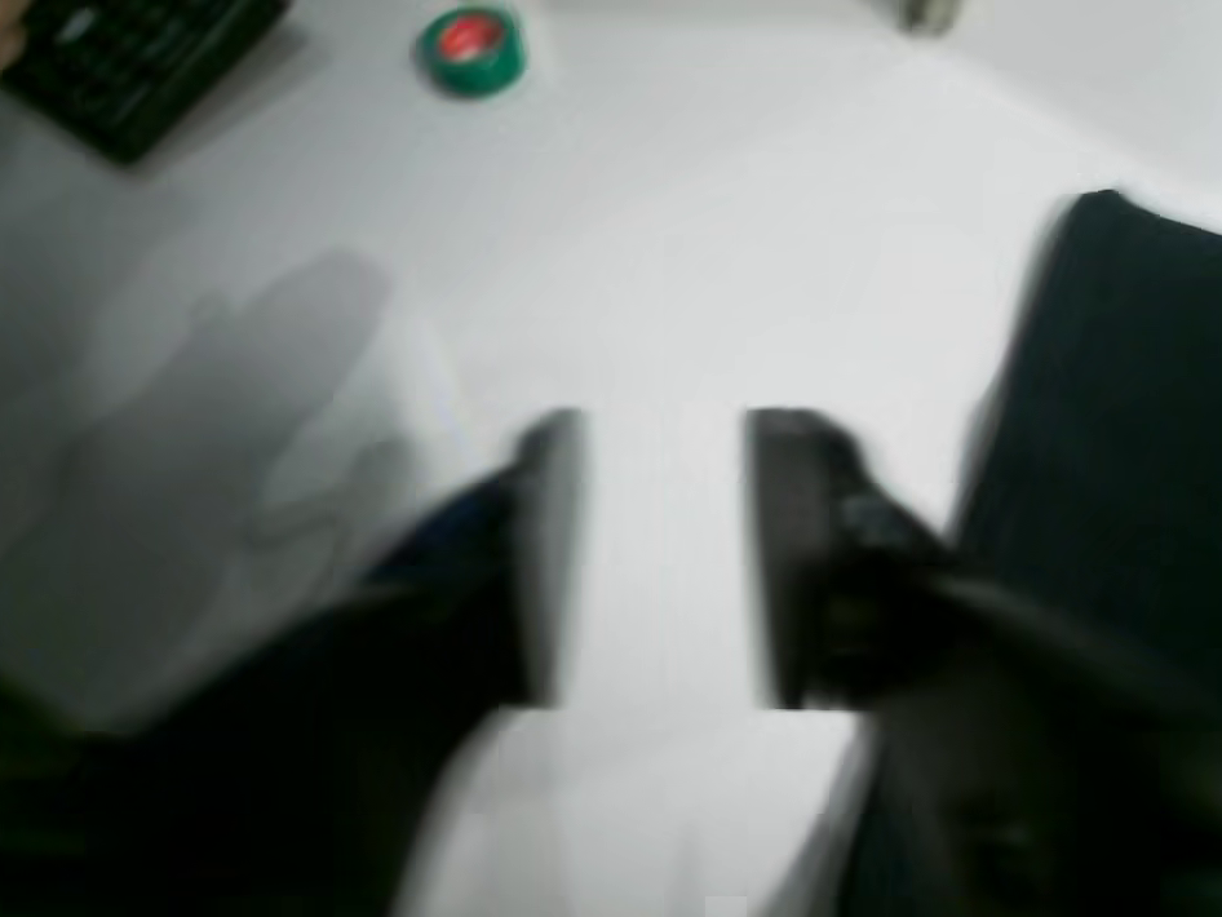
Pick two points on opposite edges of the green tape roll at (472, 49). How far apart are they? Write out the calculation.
Real size: about 5.8 cm
Opposite edges: (428, 74), (519, 29)
Apparent size = sqrt((519 - 428)^2 + (74 - 29)^2) = 102 px
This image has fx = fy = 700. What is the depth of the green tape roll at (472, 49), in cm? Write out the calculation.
Distance = focal length * real size / apparent size = 700 * 5.8 / 102 = 39.8 cm
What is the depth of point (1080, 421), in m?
0.266
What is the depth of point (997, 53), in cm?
36.3
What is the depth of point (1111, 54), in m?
0.350
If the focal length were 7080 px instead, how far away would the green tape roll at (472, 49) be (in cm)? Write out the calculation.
Distance = focal length * real size / apparent size = 7080 * 5.8 / 102 = 402.6 cm
